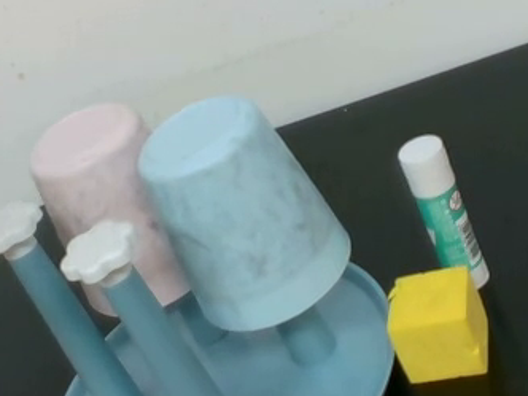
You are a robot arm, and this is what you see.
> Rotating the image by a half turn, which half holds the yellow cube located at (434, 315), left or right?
Left.
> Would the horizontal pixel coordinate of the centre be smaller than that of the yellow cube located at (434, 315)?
Yes.
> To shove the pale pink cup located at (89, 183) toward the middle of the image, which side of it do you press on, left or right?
Left.
